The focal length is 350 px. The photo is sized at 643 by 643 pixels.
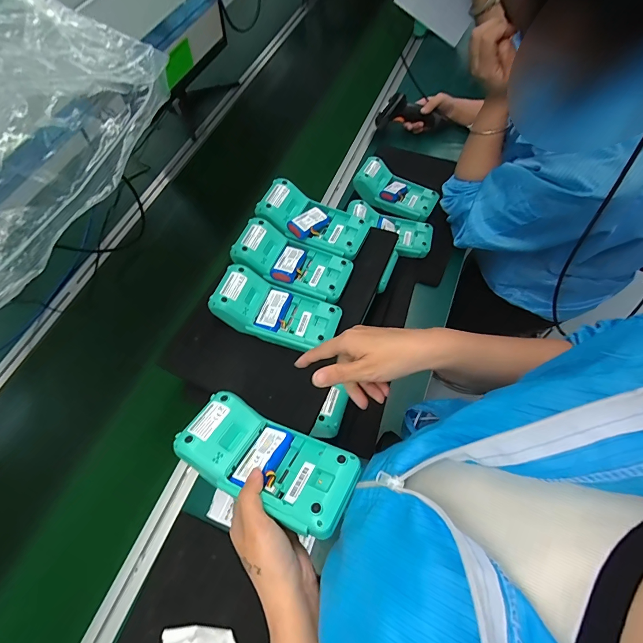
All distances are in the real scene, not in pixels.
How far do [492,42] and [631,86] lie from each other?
1.101ft

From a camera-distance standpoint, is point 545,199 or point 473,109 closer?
point 545,199

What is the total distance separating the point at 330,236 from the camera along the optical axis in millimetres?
564

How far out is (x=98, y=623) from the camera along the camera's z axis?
1.688 feet

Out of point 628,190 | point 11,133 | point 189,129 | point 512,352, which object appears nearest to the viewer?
point 11,133

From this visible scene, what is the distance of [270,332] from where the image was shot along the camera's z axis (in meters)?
0.488

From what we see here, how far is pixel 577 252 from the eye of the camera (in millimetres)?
580

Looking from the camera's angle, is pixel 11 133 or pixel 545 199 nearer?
pixel 11 133

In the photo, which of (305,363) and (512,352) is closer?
(512,352)

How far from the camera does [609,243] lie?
0.533 metres

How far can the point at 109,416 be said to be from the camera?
0.826 m

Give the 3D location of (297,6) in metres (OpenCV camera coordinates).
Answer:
(-0.079, -1.040, 1.163)

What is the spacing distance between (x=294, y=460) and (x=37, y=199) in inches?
11.72

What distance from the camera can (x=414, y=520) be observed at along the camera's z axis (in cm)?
21.8

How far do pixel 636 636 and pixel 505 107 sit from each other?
681 mm

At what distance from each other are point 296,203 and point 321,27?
116.8cm

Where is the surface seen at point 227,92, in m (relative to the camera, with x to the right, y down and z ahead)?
(-0.281, -0.688, 1.057)

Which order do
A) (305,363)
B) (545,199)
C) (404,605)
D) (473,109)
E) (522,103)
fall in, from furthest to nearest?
(473,109)
(522,103)
(545,199)
(305,363)
(404,605)

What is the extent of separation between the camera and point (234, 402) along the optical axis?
14.64 inches

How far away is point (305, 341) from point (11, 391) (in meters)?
0.666

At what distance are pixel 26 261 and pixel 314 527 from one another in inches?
11.04

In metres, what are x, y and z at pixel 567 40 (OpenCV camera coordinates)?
(0.305, -0.348, 0.438)

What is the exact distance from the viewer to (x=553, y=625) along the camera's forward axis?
15.4 cm
